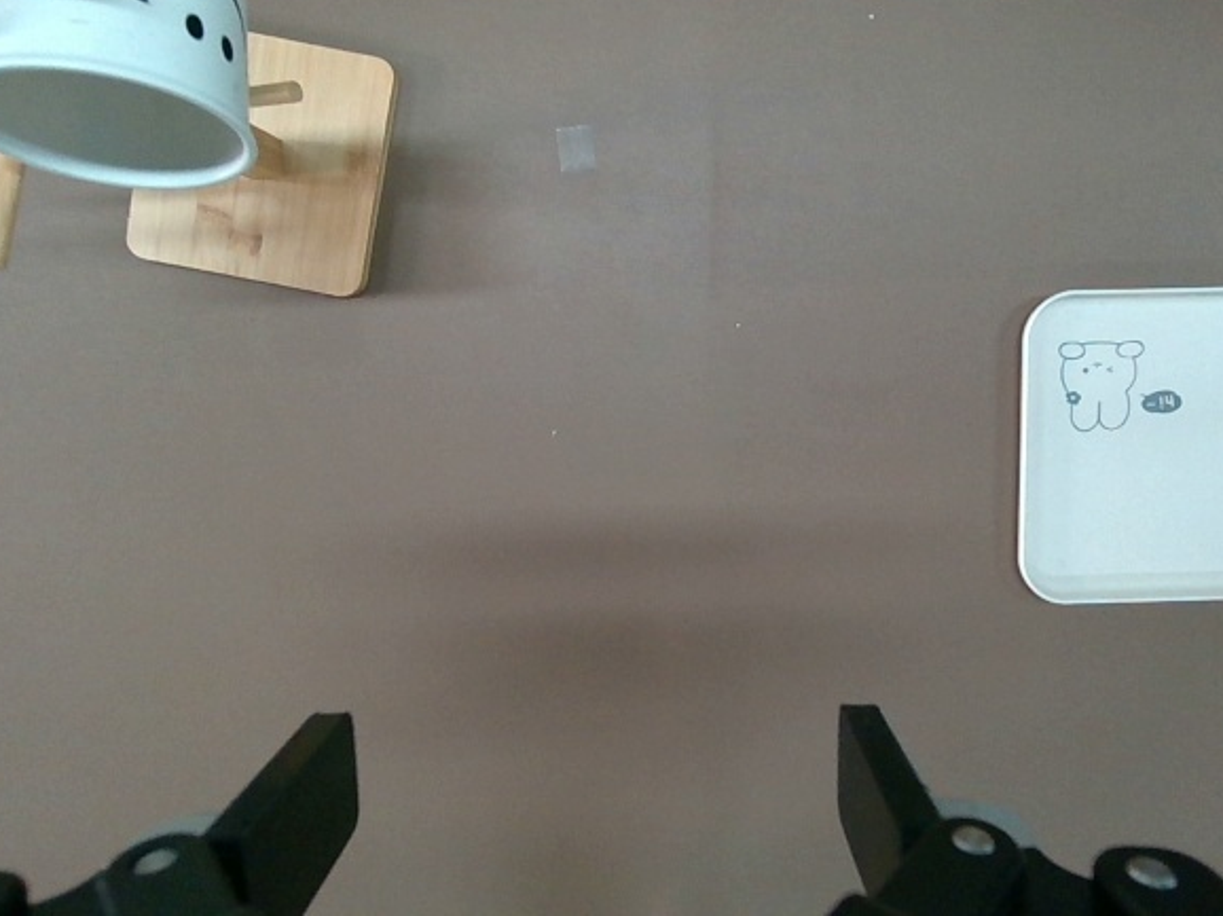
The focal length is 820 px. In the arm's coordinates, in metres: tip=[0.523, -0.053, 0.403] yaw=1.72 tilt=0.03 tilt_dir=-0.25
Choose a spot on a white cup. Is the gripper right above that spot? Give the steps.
White cup: pixel (108, 5)
Spot straight below the gripper: (646, 441)
Error right in the picture ≈ -0.168 m
Error up in the picture ≈ 0.188 m
Picture right, in the arm's axes = (cos(yaw), sin(yaw)) = (cos(1.72), sin(1.72)) = (-0.149, 0.989)
Picture up, in the arm's axes = (-sin(yaw), cos(yaw)) = (-0.989, -0.149)
Move = error right × picture right + error up × picture up = -0.168 × (-0.149, 0.989) + 0.188 × (-0.989, -0.149) = (-0.161, -0.194) m
New position = tip + move = (0.523, -0.053) + (-0.161, -0.194) = (0.362, -0.247) m
Length of the move = √((-0.161)² + (-0.194)²) = 0.252 m
Lined up (within 0.02 m)? 0.252 ≥ 0.02, so no
